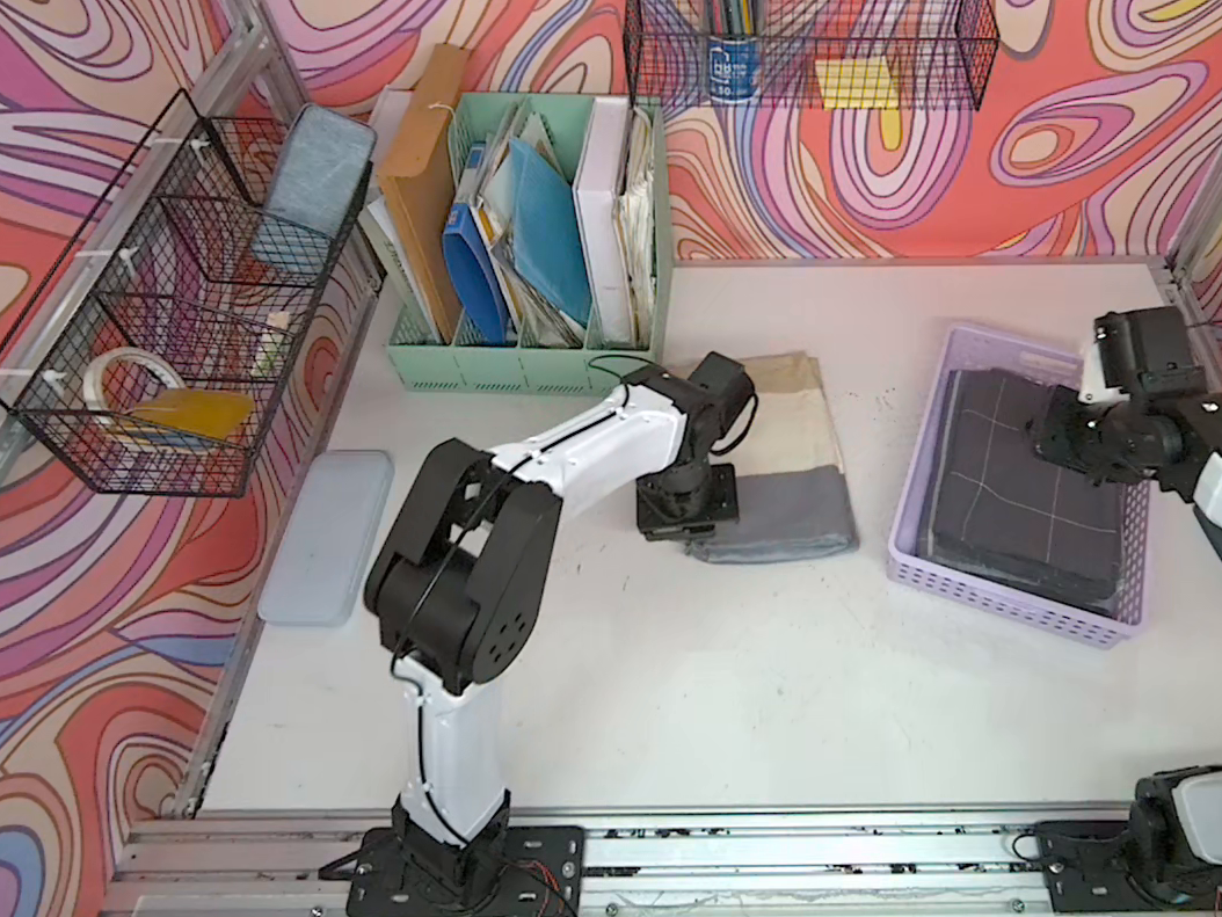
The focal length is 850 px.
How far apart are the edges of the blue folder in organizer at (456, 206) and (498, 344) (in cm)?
19.5
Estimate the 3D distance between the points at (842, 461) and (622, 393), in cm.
40.9
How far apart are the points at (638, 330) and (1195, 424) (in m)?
0.681
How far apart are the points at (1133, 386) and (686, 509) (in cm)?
40.9
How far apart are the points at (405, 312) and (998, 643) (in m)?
0.798
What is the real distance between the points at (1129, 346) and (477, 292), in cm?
72.5
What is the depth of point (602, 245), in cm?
97.4
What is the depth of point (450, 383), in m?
1.077
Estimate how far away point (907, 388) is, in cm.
109.2
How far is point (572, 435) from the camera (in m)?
0.594
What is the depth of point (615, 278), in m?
0.997
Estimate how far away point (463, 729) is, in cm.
56.4
